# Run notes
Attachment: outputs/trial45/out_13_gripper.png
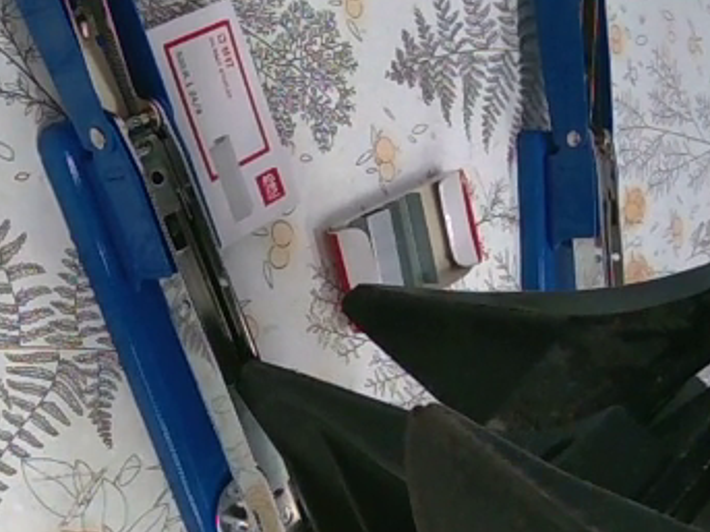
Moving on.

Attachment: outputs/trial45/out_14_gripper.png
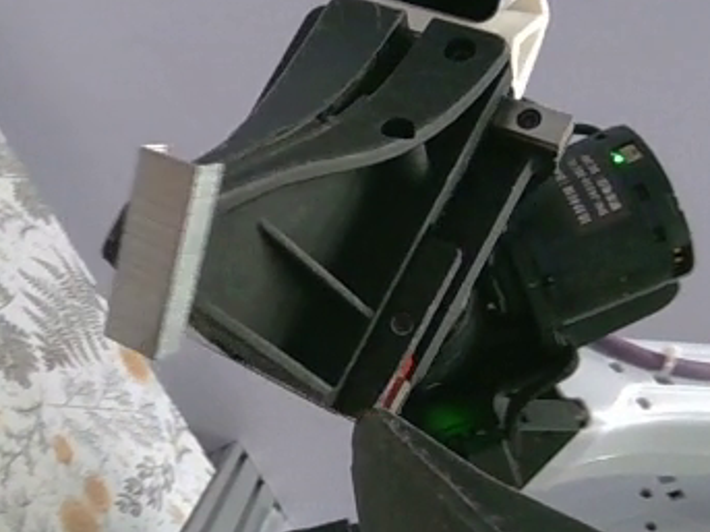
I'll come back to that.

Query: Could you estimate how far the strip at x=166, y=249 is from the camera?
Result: 0.151 m
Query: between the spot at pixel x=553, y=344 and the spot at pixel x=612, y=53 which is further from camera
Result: The spot at pixel x=612, y=53
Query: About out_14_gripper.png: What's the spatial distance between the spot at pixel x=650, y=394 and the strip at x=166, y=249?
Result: 0.303 m
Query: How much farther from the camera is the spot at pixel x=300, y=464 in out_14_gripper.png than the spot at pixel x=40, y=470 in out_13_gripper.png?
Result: 0.623 m
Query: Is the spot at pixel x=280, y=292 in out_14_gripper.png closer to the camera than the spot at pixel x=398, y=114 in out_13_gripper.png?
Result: Yes
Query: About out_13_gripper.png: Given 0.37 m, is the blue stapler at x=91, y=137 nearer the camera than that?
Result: Yes
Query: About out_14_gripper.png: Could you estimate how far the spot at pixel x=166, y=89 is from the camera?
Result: 0.786 m
